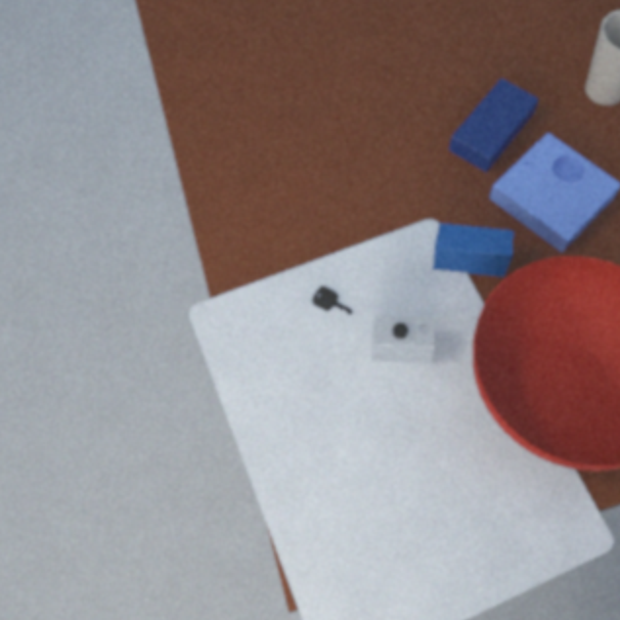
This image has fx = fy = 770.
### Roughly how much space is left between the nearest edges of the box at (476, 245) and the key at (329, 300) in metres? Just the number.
0.100

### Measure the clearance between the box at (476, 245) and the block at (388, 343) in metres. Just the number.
0.077

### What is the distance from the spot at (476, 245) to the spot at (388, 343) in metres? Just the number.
0.143

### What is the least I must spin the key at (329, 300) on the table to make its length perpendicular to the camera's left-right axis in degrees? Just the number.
54

